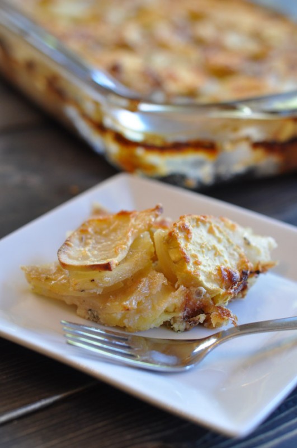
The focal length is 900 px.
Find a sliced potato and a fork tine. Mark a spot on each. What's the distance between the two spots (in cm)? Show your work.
Sliced potato: pixel (104, 240), depth ≈ 44.5 cm
Fork tine: pixel (97, 340), depth ≈ 40.6 cm
Difference in the image plane ≈ 4.4 cm
Depth difference = 44.5 - 40.6 = 3.9 cm
Total distance = sqrt(difference in the image plane^2 + depth difference^2) = sqrt(4.4^2 + 3.9^2) = 5.9 cm
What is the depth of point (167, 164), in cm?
58.5
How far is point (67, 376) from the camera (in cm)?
41.0
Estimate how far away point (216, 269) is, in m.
0.43
